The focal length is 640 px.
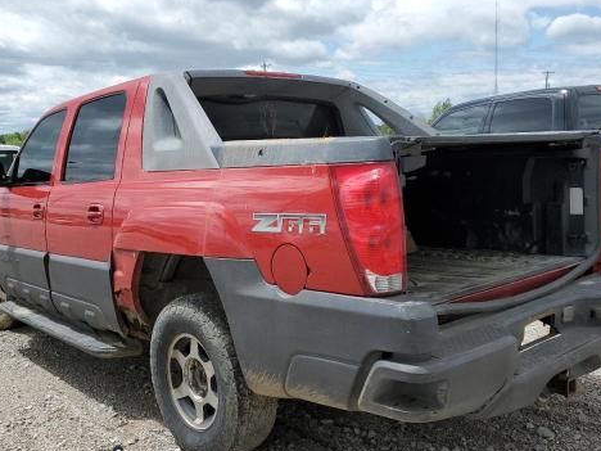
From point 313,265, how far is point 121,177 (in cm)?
164

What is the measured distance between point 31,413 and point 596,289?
11.0ft

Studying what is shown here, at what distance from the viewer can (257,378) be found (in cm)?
274

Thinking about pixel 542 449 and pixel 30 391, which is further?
pixel 30 391

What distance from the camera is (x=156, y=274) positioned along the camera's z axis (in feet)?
11.4

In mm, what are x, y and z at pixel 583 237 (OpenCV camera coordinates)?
(1573, 64, 3547)

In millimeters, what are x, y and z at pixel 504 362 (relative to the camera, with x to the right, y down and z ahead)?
(778, 525, 2442)

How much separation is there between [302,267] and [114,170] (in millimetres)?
1698

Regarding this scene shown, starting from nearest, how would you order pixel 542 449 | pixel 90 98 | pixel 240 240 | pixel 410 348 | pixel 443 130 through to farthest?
pixel 410 348
pixel 240 240
pixel 542 449
pixel 90 98
pixel 443 130

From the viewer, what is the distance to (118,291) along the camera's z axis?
141 inches

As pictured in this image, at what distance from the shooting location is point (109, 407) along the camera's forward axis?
400 centimetres

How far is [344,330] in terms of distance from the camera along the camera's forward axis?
93.4 inches

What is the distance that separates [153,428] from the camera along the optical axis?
12.1 ft

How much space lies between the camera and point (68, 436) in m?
3.63

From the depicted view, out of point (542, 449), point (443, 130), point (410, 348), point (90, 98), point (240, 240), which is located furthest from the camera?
point (443, 130)

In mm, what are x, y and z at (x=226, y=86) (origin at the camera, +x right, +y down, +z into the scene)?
(-439, -825, 3832)

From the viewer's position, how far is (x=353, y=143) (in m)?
2.38

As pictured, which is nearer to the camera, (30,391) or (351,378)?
(351,378)

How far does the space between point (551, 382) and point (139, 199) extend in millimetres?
2302

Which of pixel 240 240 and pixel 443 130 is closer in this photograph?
pixel 240 240

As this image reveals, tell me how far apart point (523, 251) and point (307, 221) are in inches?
76.6

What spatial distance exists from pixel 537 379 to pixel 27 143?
4127 millimetres

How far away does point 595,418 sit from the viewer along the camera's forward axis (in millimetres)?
3607
